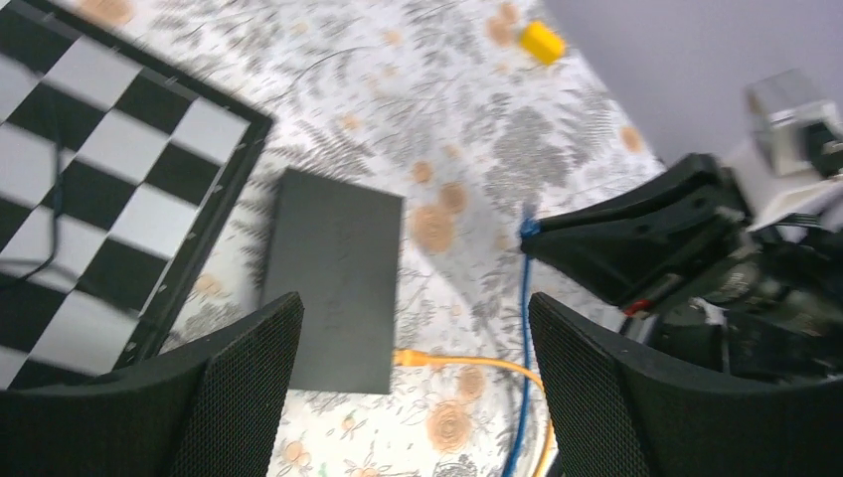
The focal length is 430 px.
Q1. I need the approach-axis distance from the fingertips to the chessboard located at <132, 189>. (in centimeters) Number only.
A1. 10.6

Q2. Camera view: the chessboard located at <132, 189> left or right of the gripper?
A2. left

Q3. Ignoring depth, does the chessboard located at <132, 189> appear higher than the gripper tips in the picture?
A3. yes

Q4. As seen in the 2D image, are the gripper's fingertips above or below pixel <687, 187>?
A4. below

